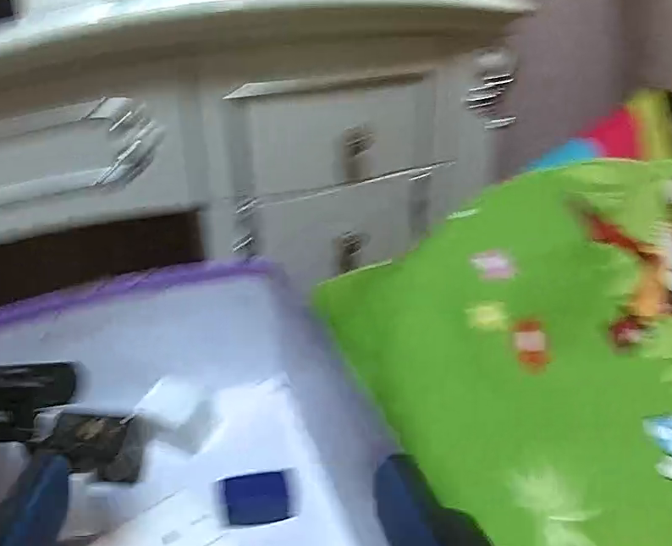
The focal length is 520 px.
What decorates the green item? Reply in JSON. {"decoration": "colorful cartoon-style shapes"}
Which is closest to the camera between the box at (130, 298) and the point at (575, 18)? box at (130, 298)
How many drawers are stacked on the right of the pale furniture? Two drawers
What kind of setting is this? It looks like an indoor room with ornate, pale furniture against the wall.
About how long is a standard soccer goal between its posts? A standard full-size soccer goal is about 7.32 metres wide.
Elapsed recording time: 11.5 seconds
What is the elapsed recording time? 11.5 seconds
